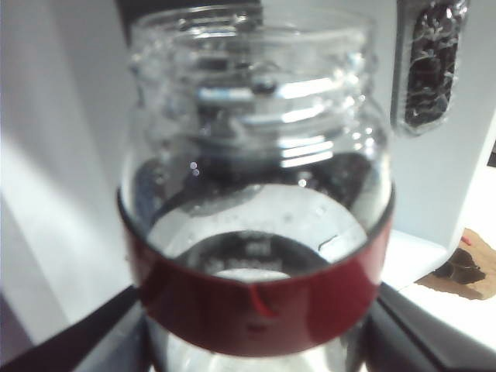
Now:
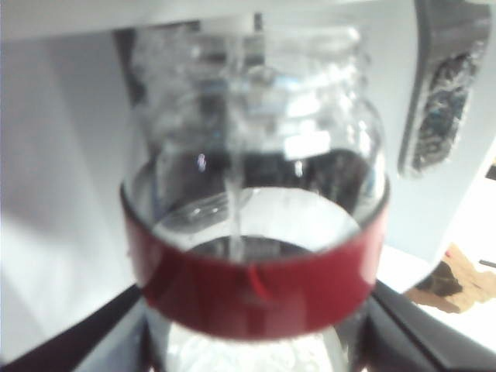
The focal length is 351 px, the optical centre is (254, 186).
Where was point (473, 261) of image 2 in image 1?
out of view
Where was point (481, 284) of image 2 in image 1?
out of view
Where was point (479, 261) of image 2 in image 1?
out of view
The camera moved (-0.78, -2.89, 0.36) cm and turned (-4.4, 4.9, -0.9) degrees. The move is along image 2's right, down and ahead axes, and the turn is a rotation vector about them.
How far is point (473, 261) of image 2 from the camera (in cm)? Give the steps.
In image 1: out of view, so can't triangulate
Estimated depth ~ 31.0 cm
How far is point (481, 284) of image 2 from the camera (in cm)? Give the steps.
In image 1: out of view, so can't triangulate
Estimated depth ~ 29.2 cm
